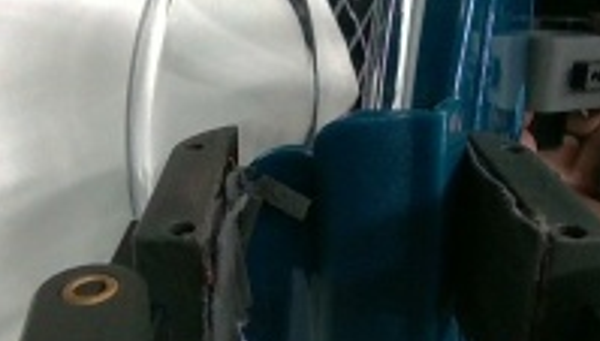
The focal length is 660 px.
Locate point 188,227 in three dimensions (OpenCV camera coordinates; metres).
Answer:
(-0.013, 0.007, 0.078)

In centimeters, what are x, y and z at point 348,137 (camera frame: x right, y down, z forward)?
(0.7, -0.5, 9.1)

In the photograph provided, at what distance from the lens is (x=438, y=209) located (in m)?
0.09

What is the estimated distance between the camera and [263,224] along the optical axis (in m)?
0.11

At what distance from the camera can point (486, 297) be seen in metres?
0.09

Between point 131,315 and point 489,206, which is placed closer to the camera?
point 131,315

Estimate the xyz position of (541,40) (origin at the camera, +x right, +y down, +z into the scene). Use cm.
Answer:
(7.3, -4.0, 20.0)

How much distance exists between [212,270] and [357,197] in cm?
2.5

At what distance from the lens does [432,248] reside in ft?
0.30

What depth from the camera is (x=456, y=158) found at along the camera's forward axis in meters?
0.10

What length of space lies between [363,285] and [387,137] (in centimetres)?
2.2

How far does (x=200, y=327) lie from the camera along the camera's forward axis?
76 millimetres

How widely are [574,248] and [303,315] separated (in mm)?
53

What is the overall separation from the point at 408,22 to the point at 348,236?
1.34 inches

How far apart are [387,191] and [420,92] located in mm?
19

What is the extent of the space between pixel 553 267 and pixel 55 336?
5.1 centimetres

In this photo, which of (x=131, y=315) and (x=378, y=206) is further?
(x=378, y=206)

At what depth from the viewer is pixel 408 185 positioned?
91 mm

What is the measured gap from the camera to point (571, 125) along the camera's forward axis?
0.29 metres

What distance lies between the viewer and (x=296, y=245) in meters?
0.10
